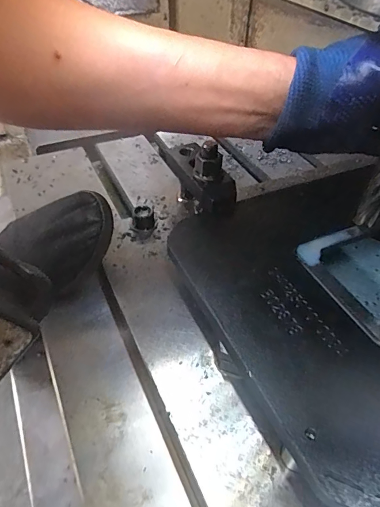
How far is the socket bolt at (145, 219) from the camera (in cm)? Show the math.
Edges: (143, 205), (143, 230)
True span ~ 2.8 cm
Apparent span = 230 - 205 = 25 px
Focal length ~ 380 px
Depth = focal length * true span / apparent span = 380 * 2.8 / 25 = 42.6 cm
